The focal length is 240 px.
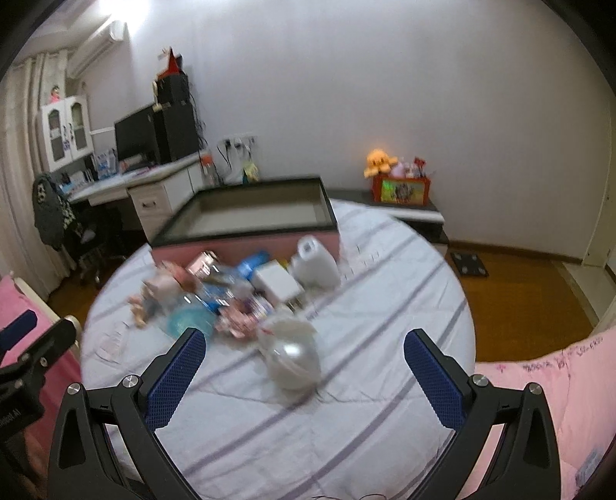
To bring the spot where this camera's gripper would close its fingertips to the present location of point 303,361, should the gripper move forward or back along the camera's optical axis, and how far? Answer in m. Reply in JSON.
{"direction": "forward", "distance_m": 0.044}

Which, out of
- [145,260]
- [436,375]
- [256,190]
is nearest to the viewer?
[436,375]

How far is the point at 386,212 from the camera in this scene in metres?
1.161

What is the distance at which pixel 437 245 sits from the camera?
1.163 m

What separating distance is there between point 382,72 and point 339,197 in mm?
852

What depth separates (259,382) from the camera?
19.2cm

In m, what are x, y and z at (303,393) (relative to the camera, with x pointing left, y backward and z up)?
(0.000, -0.182, -0.111)

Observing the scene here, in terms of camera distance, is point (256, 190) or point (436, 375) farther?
point (256, 190)

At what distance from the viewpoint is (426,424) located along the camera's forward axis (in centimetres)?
14.2

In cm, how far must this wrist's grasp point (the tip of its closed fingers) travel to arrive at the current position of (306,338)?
7.2

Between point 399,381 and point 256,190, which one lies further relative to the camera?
point 256,190

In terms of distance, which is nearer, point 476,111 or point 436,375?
point 436,375

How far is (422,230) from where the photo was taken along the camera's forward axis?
46.35 inches

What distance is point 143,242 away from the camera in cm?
186.6

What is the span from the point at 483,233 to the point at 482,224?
0.266ft

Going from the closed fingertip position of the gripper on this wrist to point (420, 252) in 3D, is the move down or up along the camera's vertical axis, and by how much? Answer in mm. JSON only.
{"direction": "up", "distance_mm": 53}

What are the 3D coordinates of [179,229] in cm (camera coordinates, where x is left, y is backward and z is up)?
(23.2, -39.8, 6.5)

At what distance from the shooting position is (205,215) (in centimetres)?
49.0

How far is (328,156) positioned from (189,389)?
145.4 centimetres

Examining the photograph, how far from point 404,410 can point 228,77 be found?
1725 millimetres

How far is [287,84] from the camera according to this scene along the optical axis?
113.0 cm

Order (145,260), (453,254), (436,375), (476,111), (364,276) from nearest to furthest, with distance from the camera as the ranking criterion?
(436,375) < (364,276) < (145,260) < (476,111) < (453,254)

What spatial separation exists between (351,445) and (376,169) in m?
1.296

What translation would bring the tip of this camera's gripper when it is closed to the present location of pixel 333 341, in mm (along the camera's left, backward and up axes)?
(-28, -95, -40)

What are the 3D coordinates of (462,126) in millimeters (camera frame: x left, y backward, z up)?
(-1013, -1063, 874)

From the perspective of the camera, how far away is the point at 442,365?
0.240 feet

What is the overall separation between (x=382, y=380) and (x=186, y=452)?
0.592ft
